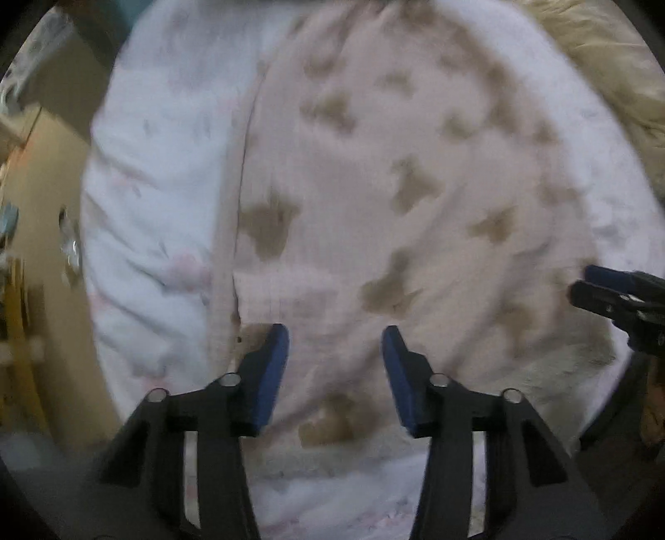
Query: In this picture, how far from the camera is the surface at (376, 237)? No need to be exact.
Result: It's roughly 14 cm from the lens.
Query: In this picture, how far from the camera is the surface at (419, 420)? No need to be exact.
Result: It's roughly 6 cm from the lens.
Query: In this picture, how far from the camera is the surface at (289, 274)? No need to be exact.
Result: It's roughly 13 cm from the lens.
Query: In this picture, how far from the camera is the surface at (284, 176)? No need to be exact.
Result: It's roughly 15 cm from the lens.
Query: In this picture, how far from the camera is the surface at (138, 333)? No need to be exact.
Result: It's roughly 12 cm from the lens.
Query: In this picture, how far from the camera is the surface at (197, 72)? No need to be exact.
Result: It's roughly 16 cm from the lens.
